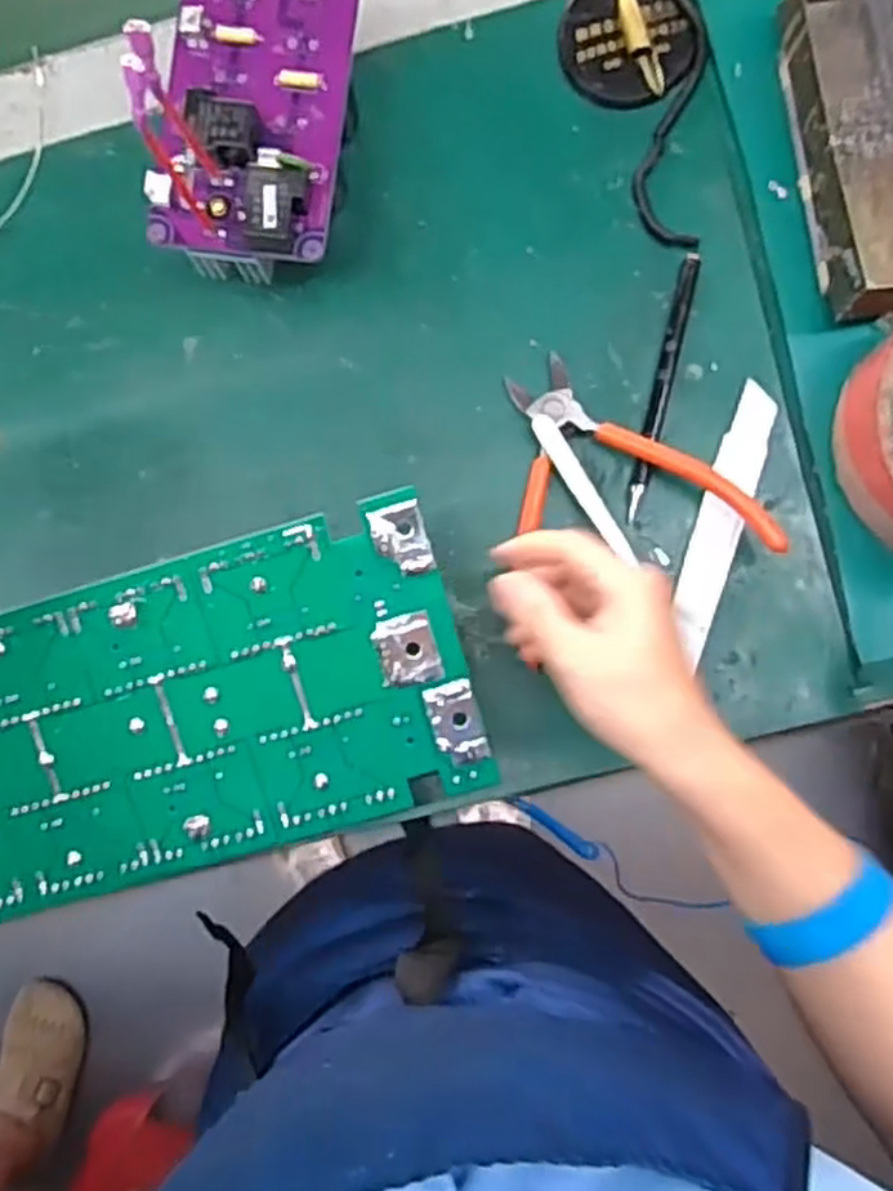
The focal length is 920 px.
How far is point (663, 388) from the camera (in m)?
0.459
